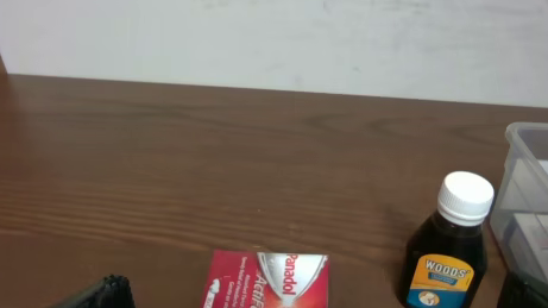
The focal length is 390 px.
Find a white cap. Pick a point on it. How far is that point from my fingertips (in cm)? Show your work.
Where the fingertips would meet: pixel (303, 293), depth ~ 9.5 cm
White cap: pixel (466, 193), depth ~ 23.0 cm
Forward = object depth - fingertip depth = 23.0 - 9.5 = 13.5 cm
Right of the fingertips ~ 9.6 cm
Down from the fingertips ~ -1.2 cm
Distance = sqrt(forward**2 + right**2 + down**2) = sqrt(13.5**2 + 9.6**2 + (-1.2)**2) = 16.6 cm
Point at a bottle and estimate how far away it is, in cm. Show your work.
Position in the image: (445, 256)
Opposite edges: (417, 231), (486, 261)
Span in pixels = sqrt((486 - 417)**2 + (261 - 231)**2) = 75 px
Real span ~ 4.9 cm
Distance = focal length * real span / span in pixels = 390 * 4.9 / 75 = 25.5 cm
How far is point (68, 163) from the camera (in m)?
0.436
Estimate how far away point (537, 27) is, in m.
0.545
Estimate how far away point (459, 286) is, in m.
0.257
